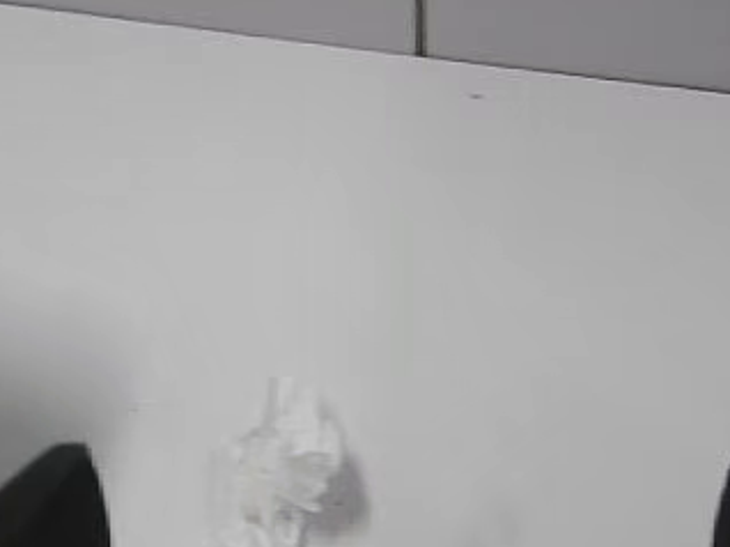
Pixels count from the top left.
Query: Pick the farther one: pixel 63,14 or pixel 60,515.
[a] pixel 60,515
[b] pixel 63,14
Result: b
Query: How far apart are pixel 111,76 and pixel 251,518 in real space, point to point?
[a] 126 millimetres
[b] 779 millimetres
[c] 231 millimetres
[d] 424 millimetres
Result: c
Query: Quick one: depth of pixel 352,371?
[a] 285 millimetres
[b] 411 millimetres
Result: b
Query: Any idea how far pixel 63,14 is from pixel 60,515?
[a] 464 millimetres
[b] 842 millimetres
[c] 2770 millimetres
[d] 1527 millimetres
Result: a
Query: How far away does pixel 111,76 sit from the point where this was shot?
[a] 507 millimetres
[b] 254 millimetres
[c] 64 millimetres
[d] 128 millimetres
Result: a
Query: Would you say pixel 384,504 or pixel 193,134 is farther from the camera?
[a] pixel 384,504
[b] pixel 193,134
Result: b
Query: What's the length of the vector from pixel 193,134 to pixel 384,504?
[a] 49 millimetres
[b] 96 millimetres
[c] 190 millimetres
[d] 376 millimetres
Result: c
